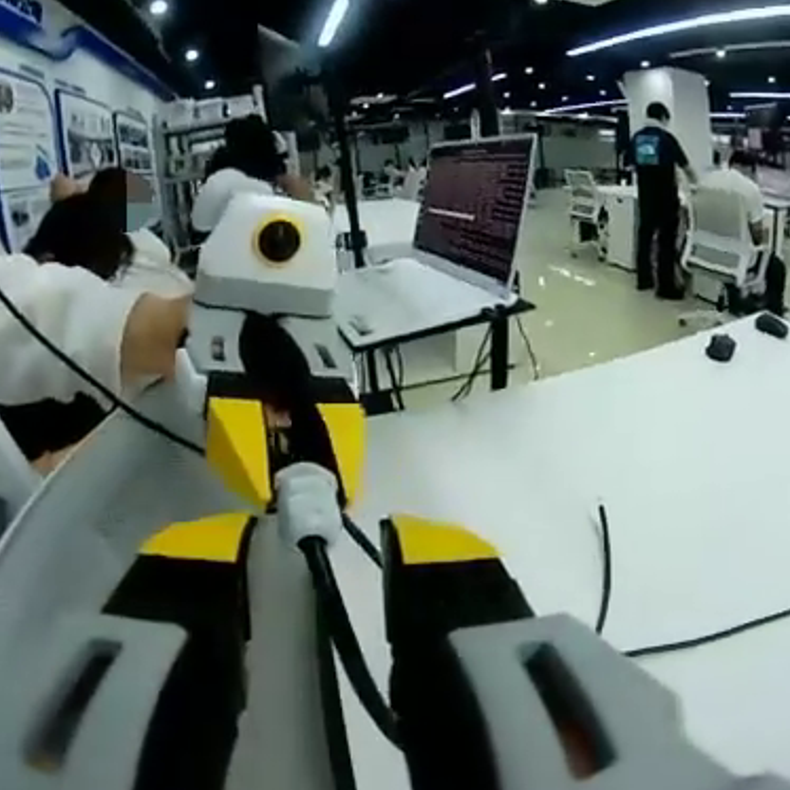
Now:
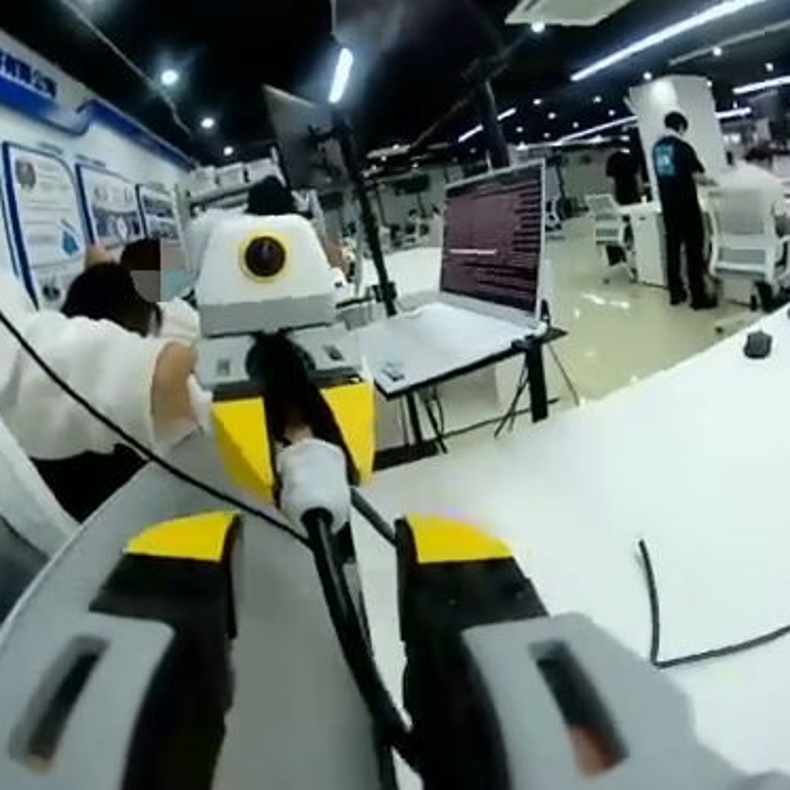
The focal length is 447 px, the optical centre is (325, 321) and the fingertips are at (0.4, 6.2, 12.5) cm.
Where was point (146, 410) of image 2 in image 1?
[116, 358]
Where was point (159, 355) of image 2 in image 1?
[133, 306]
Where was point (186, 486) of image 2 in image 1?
[150, 434]
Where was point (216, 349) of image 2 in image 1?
[208, 323]
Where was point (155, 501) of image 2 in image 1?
[123, 454]
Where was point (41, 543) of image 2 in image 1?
[0, 490]
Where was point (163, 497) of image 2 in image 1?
[131, 451]
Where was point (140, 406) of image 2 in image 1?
[109, 354]
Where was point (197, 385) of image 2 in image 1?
[190, 364]
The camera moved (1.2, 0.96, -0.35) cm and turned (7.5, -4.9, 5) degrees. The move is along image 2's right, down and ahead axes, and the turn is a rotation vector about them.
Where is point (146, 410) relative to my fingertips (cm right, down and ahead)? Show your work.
In image 1: (116, 358)
Lens distortion: too large to triangulate
Estimated depth ≈ 31.4 cm
Right of the camera ≈ -13.5 cm
Down from the camera ≈ 6.8 cm
From the fingertips = (right, down, depth) - fingertips = (-13.5, 6.8, 31.4) - (0.4, 6.2, 12.5) = (-13.9, 0.6, 18.9) cm
Is that point where the fingertips would close? no
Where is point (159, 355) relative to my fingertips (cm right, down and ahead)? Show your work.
In image 1: (133, 306)
Lens distortion: too large to triangulate
Estimated depth ≈ 33.1 cm
Right of the camera ≈ -12.9 cm
Down from the camera ≈ 2.7 cm
From the fingertips = (right, down, depth) - fingertips = (-12.9, 2.7, 33.1) - (0.4, 6.2, 12.5) = (-13.3, -3.5, 20.6) cm
Is that point where the fingertips would close? no
